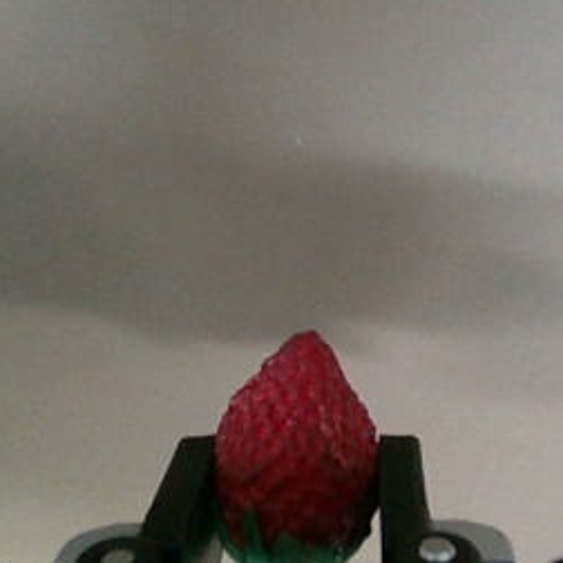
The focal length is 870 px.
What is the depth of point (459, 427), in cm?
21.8
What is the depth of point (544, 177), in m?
0.183
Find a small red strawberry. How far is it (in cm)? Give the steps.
Pixel: (298, 450)
Edge pixels: (217, 455), (376, 455)
Apparent size = 376 - 217 = 159 px
True size ≈ 2.6 cm
Distance = focal length * true size / apparent size = 870 * 2.6 / 159 = 14.2 cm
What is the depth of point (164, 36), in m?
0.175
